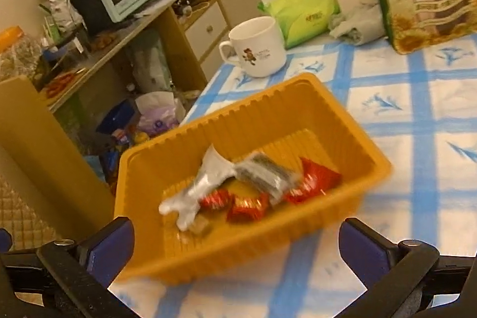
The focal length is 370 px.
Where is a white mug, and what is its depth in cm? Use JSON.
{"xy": [255, 42], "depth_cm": 58.9}
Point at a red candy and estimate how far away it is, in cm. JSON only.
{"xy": [244, 208], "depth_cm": 39.1}
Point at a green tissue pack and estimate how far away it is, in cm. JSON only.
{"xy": [302, 5], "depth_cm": 65.9}
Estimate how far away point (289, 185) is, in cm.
39.0
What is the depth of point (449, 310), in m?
0.06
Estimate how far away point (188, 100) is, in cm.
132.5
